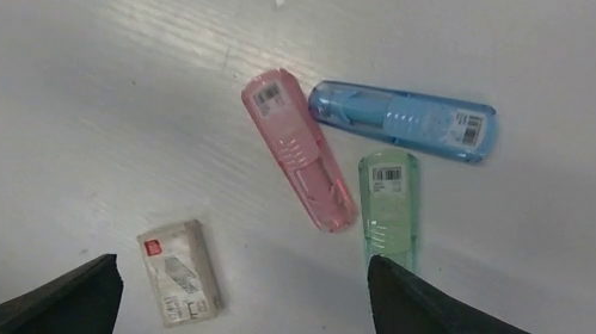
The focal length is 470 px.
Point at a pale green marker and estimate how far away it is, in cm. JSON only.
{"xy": [387, 171], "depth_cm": 21.9}
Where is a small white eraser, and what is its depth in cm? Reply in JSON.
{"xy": [174, 254], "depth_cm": 24.7}
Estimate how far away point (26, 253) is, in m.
0.28
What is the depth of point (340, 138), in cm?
23.2
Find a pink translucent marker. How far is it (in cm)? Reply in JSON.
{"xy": [272, 97], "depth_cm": 23.0}
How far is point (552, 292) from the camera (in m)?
0.22
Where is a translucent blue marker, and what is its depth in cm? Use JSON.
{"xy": [446, 127], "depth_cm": 20.9}
